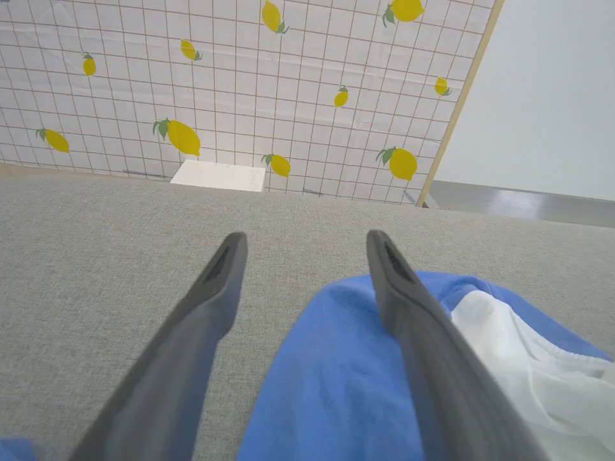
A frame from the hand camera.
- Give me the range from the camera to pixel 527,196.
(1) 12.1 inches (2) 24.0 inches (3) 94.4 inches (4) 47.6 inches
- 4
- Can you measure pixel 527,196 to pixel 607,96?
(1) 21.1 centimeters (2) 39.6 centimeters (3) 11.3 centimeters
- 2
